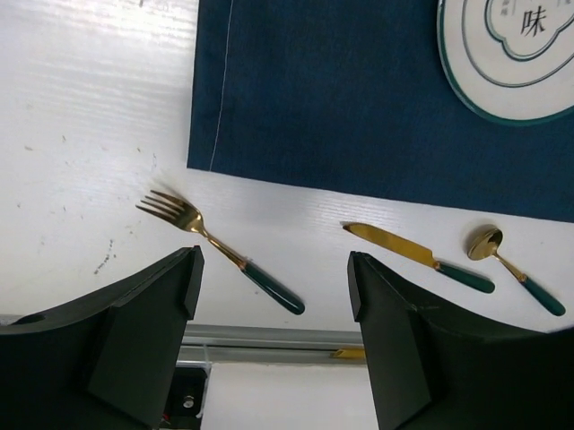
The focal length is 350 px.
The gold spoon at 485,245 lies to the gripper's right.
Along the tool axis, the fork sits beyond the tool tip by 0.11 m.
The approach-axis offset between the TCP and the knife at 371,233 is 0.12 m.
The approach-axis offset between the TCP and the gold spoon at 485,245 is 0.12 m.
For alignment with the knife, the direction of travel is right.
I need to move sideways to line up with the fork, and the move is 0.09 m left.
